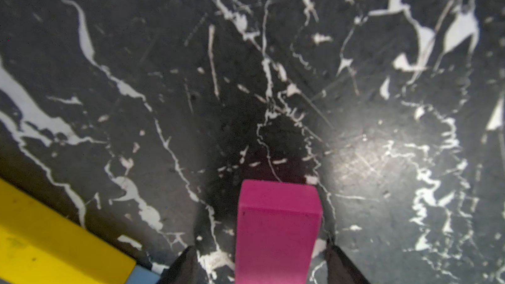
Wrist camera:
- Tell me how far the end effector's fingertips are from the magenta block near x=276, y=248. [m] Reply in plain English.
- roughly 0.025 m
